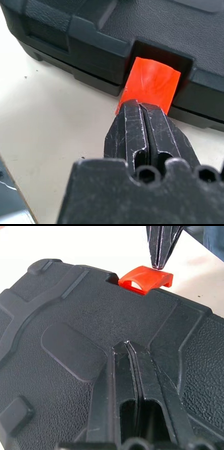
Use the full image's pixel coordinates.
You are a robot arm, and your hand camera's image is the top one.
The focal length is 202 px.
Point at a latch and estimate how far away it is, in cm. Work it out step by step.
Location: (151, 82)
Edge pixels: (125, 83), (171, 101)
Apparent size = sqrt((171 - 125)^2 + (101 - 83)^2) = 49 px
Real size ≈ 2.6 cm
Depth = focal length * real size / apparent size = 202 * 2.6 / 49 = 10.7 cm
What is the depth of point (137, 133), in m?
0.067
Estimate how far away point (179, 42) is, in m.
0.113
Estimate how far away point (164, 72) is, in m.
0.107
